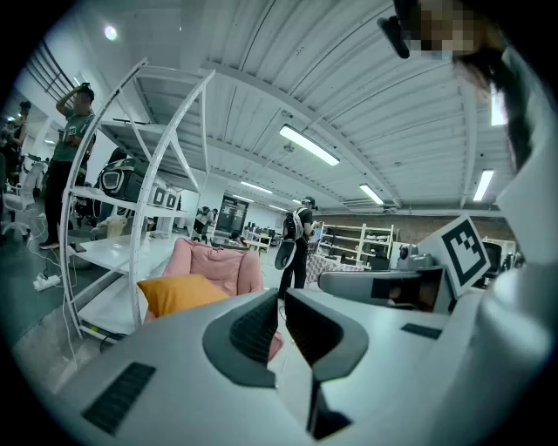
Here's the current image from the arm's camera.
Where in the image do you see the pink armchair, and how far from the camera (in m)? (218, 266), 0.9 meters
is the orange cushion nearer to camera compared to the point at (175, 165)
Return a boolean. True
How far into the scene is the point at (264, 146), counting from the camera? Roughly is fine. 2.8 meters
